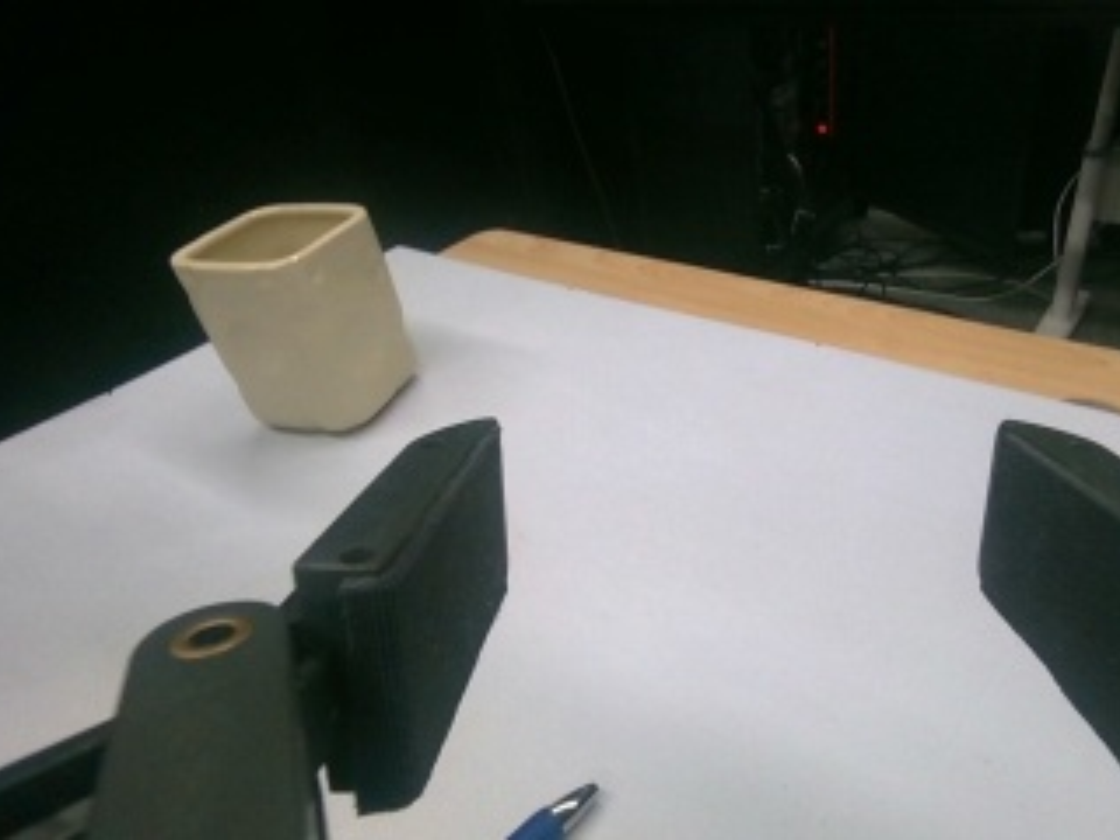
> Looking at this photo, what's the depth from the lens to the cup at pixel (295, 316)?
I'd say 0.388 m.
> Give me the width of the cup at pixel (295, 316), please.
Around 0.100 m, I'd say.
